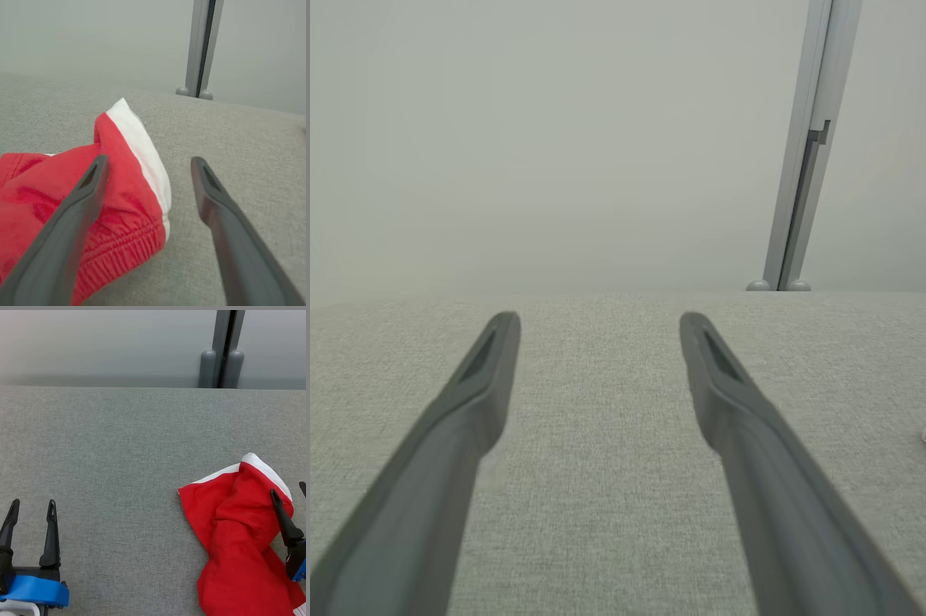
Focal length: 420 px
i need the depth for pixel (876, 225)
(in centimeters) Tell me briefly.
Estimated at 67.0 centimetres.
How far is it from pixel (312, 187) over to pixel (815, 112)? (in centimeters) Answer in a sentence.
My estimate is 78.7 centimetres.
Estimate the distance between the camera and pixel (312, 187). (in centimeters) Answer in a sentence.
It's 64.9 centimetres away.
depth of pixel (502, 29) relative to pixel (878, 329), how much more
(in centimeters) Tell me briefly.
Estimated 19.1 centimetres.
